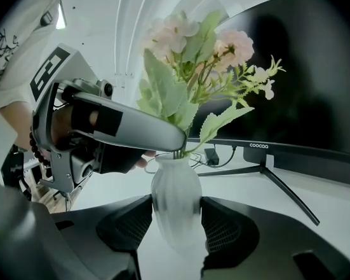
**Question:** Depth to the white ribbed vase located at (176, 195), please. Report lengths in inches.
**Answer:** 2.9

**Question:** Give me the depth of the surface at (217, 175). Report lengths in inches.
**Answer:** 11.2

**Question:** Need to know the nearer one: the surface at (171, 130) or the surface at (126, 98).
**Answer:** surface at (171, 130)

